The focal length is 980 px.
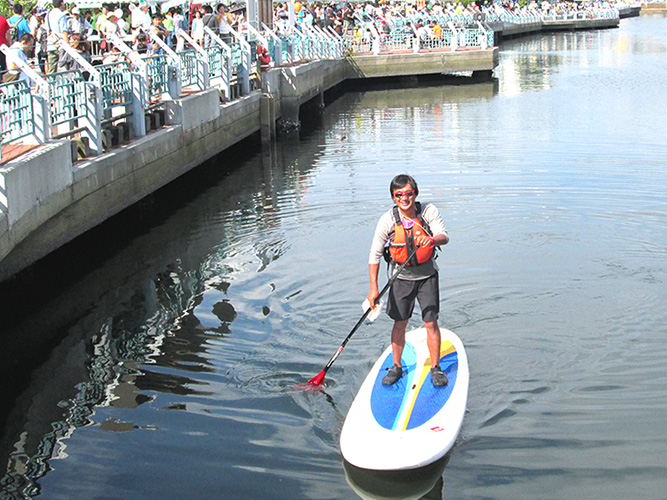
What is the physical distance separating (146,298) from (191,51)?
929 centimetres

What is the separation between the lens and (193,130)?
62.4 feet

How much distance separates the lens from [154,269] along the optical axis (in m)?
13.0

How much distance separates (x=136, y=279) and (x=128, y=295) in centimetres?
74

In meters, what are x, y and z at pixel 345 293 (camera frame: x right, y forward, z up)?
(0.14, 11.22, -0.50)

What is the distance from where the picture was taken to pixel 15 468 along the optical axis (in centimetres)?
726

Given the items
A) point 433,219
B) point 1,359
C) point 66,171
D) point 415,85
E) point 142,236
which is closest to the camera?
point 433,219

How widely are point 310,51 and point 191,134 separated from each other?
52.6 feet

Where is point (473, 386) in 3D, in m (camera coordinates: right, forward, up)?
(1.20, 8.33, -1.17)

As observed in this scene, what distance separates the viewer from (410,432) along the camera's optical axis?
6.89 metres

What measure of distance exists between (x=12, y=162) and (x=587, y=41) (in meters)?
63.0

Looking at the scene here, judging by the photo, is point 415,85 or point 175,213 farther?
point 415,85

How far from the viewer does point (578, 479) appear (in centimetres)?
672

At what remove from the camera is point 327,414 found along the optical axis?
7.88 metres

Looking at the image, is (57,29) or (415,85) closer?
(57,29)

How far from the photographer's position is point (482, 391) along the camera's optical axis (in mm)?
8206

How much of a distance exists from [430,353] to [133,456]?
7.81ft

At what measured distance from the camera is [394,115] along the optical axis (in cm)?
3005

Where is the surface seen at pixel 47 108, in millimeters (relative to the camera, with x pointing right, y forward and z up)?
(-3521, 12260, 1745)

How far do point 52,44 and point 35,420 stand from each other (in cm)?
916

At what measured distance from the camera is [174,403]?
8.26 meters

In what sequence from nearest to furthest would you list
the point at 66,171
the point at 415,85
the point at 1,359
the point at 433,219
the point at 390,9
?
the point at 433,219, the point at 1,359, the point at 66,171, the point at 415,85, the point at 390,9

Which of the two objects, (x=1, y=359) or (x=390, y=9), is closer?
(x=1, y=359)
